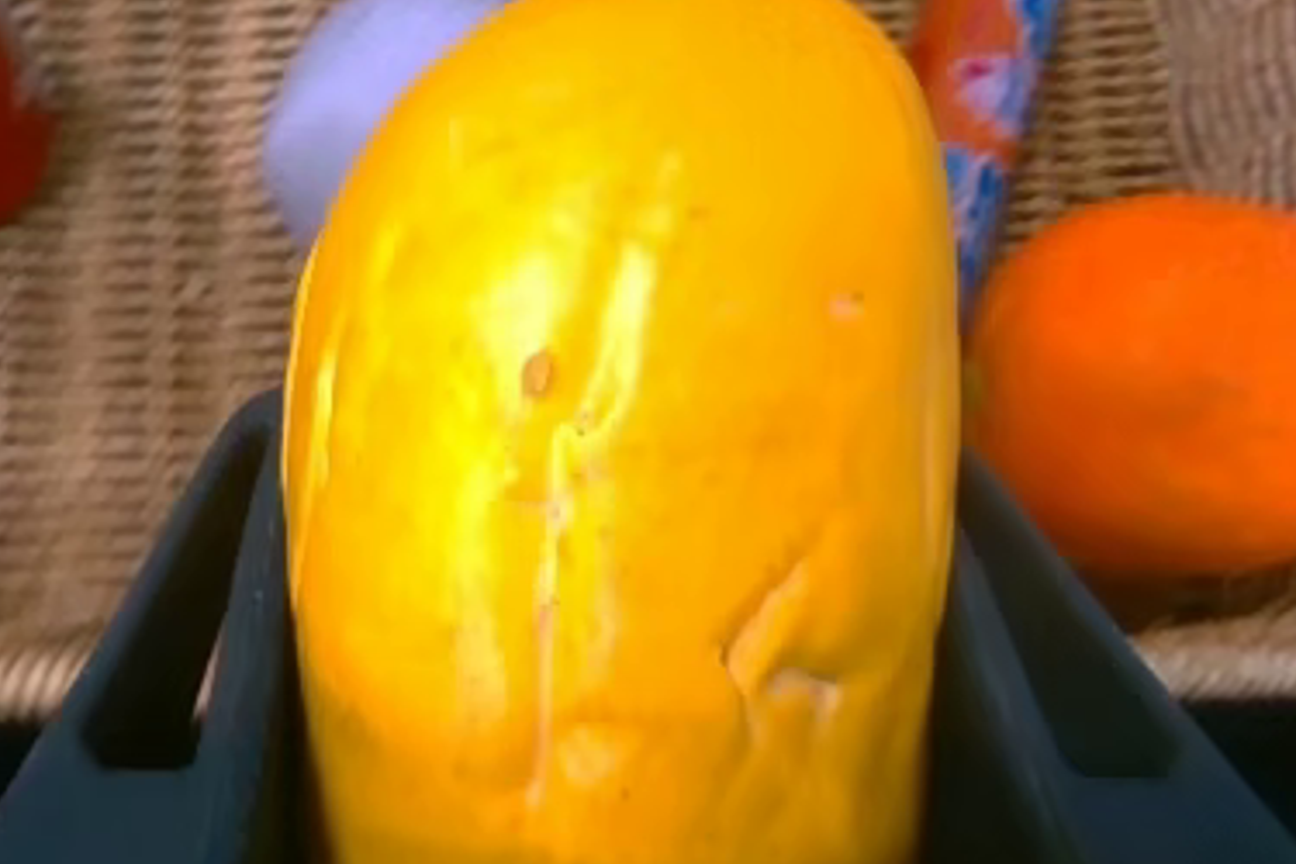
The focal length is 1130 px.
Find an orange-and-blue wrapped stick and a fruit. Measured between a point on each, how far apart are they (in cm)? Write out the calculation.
Orange-and-blue wrapped stick: pixel (997, 29), depth ≈ 23.7 cm
Fruit: pixel (606, 495), depth ≈ 8.2 cm
Difference in the image plane ≈ 13.7 cm
Depth difference = 23.7 - 8.2 = 15.5 cm
Straight-line distance = √(difference in the image plane² + depth difference²) = √(13.7² + 15.5²) = 20.7 cm
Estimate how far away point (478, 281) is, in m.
0.088
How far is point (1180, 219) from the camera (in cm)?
19.7
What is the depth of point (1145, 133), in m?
0.267
